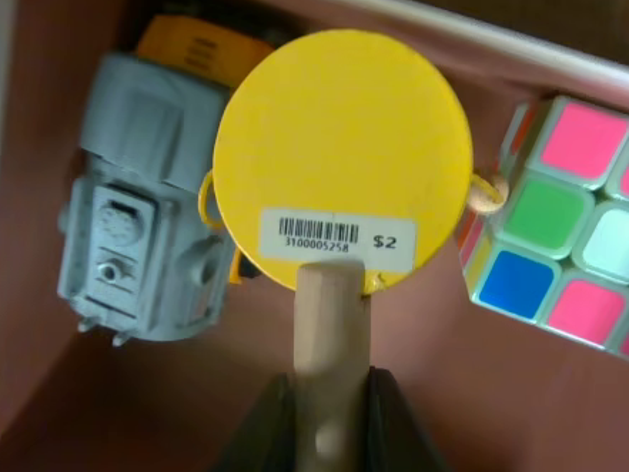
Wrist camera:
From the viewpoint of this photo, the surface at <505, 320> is 0.181 m away.
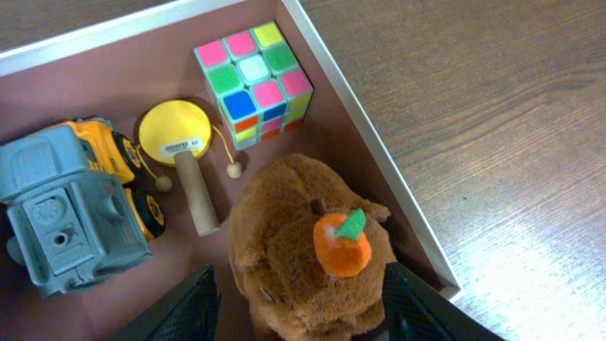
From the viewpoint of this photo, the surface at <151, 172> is 0.214 m away.
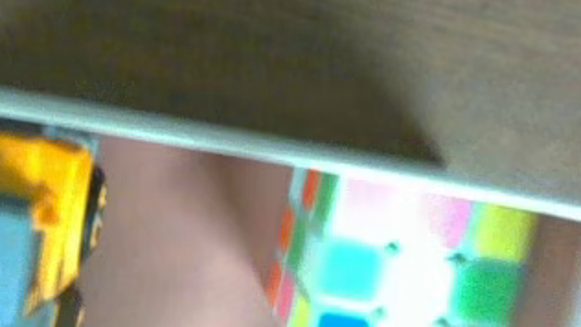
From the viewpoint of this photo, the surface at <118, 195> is 0.206 m away.
